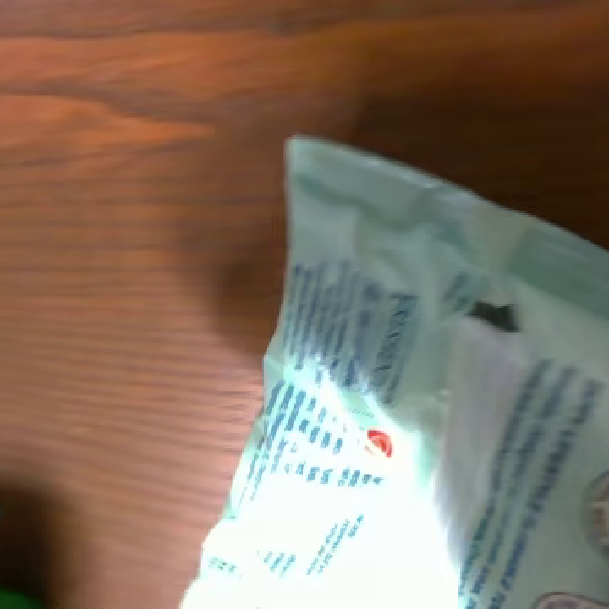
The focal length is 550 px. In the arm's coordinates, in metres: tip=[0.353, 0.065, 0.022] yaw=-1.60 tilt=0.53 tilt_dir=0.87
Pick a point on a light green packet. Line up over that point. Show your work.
Light green packet: at (450, 307)
Where the gripper would land: (277, 489)
Error right in the picture ≈ 0.029 m
Error up in the picture ≈ 0.036 m
Picture right, in the arm's axes = (cos(yaw), sin(yaw)) = (cos(-1.60), sin(-1.60)) = (-0.029, -1.000)
Picture up, in the arm's axes = (-sin(yaw), cos(yaw)) = (1.000, -0.029)
Move = error right × picture right + error up × picture up = 0.029 × (-0.029, -1.000) + 0.036 × (1.000, -0.029) = (0.035, -0.030) m
Goal = tip + move = (0.353, 0.065) + (0.035, -0.030) = (0.388, 0.035) m
Length of the move = √(0.035² + (-0.030)²) = 0.046 m
Already lined up (within 0.02 m)? 0.046 ≥ 0.02, so no
